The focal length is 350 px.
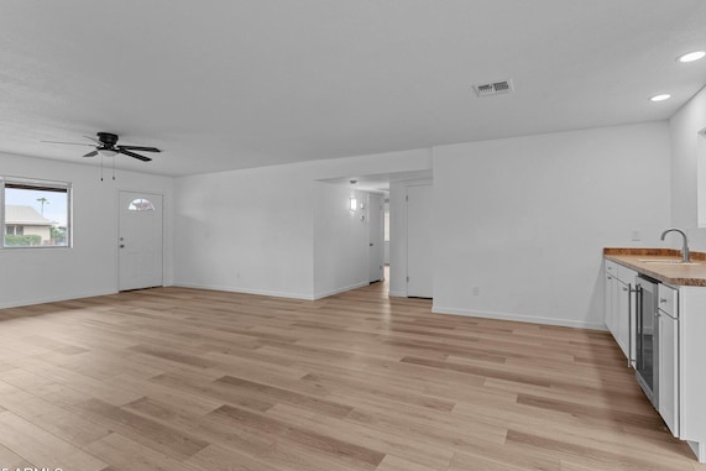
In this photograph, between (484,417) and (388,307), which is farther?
(388,307)

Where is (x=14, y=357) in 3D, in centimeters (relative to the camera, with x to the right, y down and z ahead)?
(-333, 121, 364)

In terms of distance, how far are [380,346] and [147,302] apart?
15.7ft

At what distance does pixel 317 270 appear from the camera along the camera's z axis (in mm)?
6586

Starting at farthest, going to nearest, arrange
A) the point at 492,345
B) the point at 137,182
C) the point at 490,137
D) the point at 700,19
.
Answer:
the point at 137,182 > the point at 490,137 > the point at 492,345 > the point at 700,19

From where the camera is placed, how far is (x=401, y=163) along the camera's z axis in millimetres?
5678

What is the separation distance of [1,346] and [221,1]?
4446mm

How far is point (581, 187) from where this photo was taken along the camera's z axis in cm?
433

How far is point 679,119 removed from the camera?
11.8 ft

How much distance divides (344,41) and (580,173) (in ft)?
11.7

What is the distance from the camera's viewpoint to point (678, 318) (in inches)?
73.7

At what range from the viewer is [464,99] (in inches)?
133

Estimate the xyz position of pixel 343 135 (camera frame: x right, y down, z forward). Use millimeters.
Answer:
(-120, -1353, 4754)

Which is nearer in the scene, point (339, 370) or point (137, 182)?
point (339, 370)

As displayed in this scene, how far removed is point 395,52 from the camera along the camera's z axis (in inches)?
99.8

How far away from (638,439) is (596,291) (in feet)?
8.83

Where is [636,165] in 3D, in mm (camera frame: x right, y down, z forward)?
(3405, -844, 4042)

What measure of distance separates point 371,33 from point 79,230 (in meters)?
7.11

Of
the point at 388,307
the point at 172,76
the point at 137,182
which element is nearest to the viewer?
the point at 172,76

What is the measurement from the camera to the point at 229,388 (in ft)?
9.28

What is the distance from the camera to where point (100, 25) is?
7.39ft

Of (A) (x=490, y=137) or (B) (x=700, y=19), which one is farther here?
(A) (x=490, y=137)

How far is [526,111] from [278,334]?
381 centimetres
